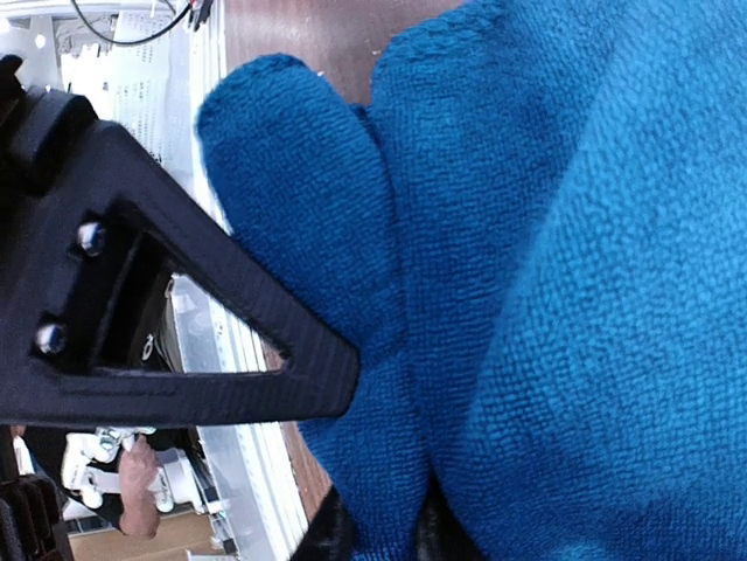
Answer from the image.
(1) The blue cloth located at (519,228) — how much sideways and how much up or down to line up? [cm]
Solution: right 2.4; up 6.8
